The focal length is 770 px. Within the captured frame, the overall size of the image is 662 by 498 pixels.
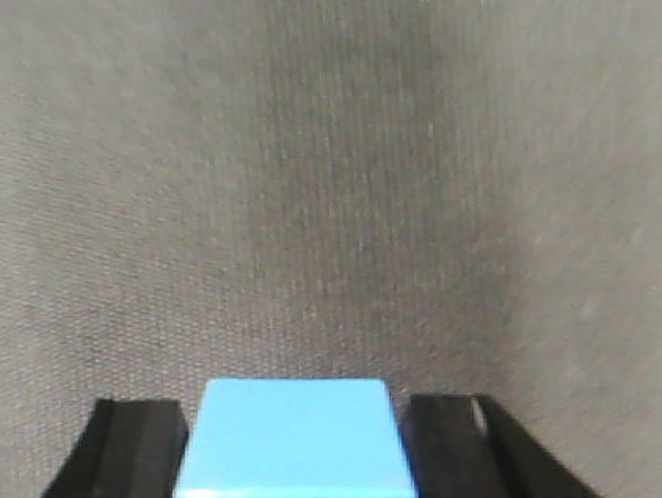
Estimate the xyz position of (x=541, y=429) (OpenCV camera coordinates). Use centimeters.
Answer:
(5.6, 4.9, 21.3)

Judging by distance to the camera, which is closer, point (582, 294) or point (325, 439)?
point (325, 439)

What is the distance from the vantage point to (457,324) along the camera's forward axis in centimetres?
21.3

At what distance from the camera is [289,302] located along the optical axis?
0.22 metres

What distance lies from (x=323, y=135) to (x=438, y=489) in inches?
5.58

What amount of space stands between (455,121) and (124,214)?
0.10 m

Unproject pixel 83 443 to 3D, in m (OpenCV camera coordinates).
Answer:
(-0.031, 0.024, 0.095)

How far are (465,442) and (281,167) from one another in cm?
13.2

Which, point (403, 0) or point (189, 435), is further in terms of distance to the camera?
point (403, 0)

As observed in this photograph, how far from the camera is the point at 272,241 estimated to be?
220mm

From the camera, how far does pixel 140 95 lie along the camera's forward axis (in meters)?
0.22

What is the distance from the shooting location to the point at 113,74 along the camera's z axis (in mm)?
220

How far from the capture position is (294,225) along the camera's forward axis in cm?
21.9

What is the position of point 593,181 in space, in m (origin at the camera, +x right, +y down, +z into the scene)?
(0.070, -0.018, 0.212)

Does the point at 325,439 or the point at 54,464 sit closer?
the point at 325,439

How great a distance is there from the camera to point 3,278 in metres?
0.22

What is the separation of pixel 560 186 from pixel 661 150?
28mm

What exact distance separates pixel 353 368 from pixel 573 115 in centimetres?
9.0

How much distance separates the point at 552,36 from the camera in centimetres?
21.2

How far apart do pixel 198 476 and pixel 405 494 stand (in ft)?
0.08

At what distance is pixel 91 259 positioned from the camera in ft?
0.73
